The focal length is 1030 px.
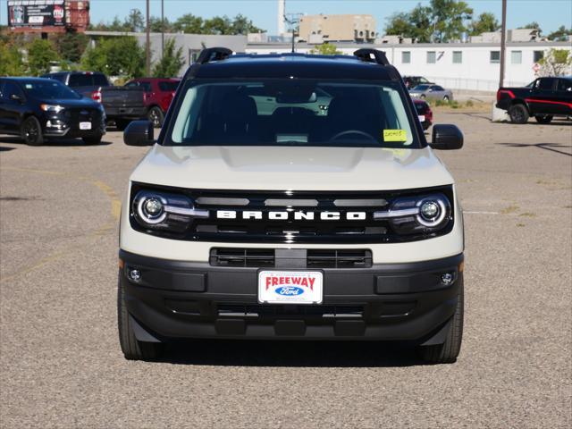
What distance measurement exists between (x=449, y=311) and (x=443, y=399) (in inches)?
19.2

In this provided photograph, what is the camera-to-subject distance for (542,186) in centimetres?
1631

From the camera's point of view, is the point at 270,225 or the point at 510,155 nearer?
the point at 270,225

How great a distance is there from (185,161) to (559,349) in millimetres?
2569

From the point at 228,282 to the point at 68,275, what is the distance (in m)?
3.71

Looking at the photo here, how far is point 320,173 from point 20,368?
203cm

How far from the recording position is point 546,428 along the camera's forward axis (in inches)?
190

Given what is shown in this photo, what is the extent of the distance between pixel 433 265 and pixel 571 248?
533 centimetres

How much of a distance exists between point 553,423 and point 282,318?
1.42m

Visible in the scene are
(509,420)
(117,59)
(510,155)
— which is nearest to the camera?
(509,420)

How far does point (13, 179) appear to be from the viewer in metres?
16.9

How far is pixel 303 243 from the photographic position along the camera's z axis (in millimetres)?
5207

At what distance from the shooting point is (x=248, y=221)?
17.2ft

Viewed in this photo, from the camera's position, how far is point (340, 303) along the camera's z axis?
17.1ft

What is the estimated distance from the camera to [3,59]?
67.1 meters

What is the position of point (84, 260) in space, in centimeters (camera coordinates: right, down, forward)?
(-182, 42, 930)

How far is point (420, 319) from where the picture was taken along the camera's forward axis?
17.7 feet

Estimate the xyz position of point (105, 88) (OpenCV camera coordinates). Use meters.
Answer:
(-5.40, -3.78, 30.75)

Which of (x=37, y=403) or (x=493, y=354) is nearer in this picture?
(x=37, y=403)

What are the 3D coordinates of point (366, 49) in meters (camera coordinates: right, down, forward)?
(0.59, -1.20, 7.52)

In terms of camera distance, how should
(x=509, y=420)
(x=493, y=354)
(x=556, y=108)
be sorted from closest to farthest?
(x=509, y=420)
(x=493, y=354)
(x=556, y=108)

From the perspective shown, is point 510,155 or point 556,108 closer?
point 510,155

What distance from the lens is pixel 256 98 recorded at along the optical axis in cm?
666
